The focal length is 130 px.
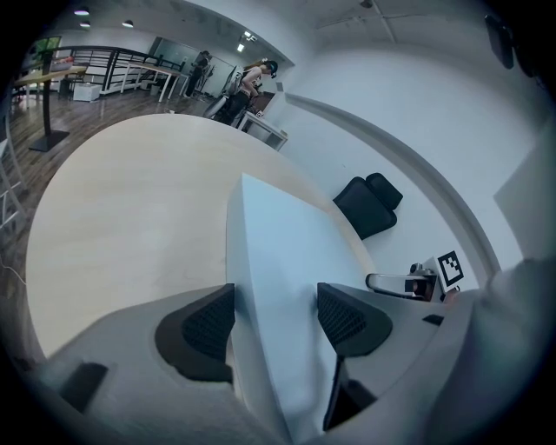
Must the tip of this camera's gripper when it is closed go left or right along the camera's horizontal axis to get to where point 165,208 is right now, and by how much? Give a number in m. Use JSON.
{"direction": "left", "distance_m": 0.150}

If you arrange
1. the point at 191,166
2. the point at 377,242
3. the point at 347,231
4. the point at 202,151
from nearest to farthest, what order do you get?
1. the point at 191,166
2. the point at 202,151
3. the point at 347,231
4. the point at 377,242

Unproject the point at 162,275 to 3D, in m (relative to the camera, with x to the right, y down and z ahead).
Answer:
(-0.109, 0.053, 0.096)

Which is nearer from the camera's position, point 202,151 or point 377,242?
point 202,151

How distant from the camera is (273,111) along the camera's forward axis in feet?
8.080

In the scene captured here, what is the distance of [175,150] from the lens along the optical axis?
211 mm

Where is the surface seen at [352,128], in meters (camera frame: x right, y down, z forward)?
(0.865, -1.058, 1.213)

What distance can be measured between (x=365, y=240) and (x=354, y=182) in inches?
21.02

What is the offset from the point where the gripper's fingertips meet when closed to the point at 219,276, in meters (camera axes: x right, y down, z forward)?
(-0.073, 0.011, 0.025)

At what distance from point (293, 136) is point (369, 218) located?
1805 millimetres

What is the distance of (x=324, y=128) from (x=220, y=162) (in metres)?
1.825

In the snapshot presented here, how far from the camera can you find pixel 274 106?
241.3cm

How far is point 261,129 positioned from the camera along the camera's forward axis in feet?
9.012

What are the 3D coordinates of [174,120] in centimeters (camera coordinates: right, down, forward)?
(-30.6, -29.6, 27.3)

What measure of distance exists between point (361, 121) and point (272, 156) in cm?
122.7

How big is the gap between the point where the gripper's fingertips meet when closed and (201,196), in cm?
17.4

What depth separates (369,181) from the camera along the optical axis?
968 millimetres

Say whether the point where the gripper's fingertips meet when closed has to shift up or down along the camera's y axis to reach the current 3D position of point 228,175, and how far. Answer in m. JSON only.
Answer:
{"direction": "up", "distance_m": 0.153}

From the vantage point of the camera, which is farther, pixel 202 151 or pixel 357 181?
pixel 357 181

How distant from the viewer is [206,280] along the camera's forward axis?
12.2 cm

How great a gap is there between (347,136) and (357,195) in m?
0.802

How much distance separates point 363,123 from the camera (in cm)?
105.5

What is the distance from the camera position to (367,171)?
1.073 m

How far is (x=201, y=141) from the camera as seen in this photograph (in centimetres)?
29.5

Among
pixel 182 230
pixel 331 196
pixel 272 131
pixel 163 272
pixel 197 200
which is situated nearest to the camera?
pixel 163 272

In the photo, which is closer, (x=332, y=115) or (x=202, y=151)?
(x=202, y=151)

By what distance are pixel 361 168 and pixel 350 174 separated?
0.129m
